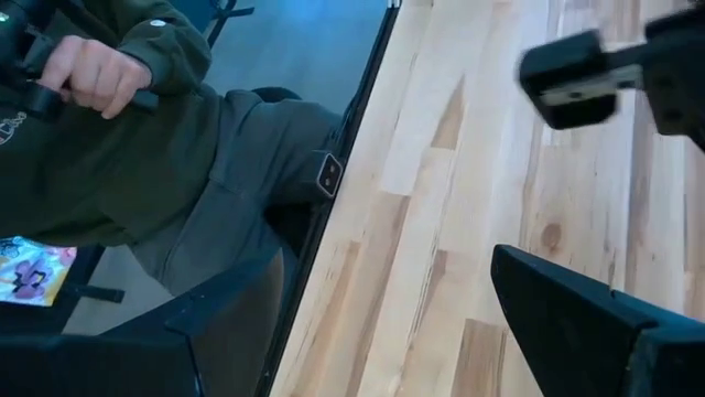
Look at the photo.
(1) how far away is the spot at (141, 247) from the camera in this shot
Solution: 66.8 cm
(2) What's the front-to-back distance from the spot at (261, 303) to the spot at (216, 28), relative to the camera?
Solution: 197.4 cm
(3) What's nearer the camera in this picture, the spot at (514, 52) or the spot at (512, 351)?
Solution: The spot at (512, 351)
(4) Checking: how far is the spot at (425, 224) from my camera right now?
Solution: 41.1 cm
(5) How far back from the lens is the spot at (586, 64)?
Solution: 16.0 cm
